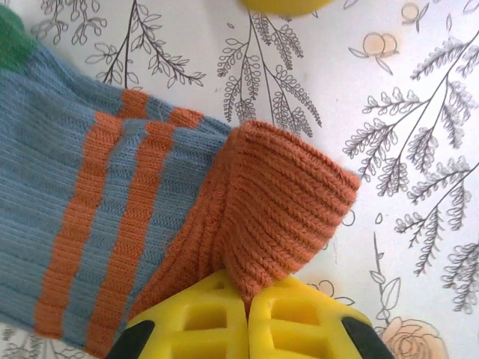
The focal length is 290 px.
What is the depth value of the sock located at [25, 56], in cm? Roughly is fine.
10 centimetres
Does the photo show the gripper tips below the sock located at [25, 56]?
yes
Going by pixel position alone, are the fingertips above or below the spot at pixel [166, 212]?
below
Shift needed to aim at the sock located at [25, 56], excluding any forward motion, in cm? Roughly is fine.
8 centimetres to the left / 7 centimetres up
